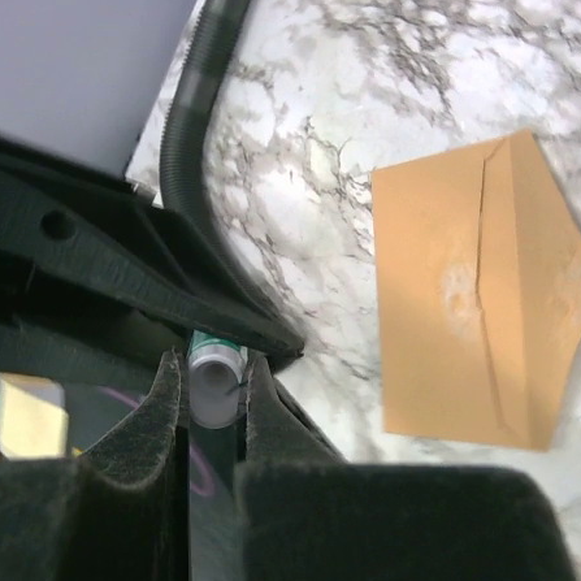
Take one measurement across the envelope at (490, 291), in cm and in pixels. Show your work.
True size: about 21.9 cm
Opposite edges: (483, 143), (498, 445)
Apparent size = sqrt((498 - 483)^2 + (445 - 143)^2) = 302 px
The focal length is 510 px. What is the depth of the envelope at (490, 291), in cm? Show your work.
Depth = focal length * true size / apparent size = 510 * 21.9 / 302 = 37.0 cm
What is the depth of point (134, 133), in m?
0.728
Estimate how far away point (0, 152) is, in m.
0.162
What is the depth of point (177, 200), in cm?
56.2
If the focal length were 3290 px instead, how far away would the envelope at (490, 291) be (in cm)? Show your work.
Depth = focal length * true size / apparent size = 3290 * 21.9 / 302 = 238.6 cm
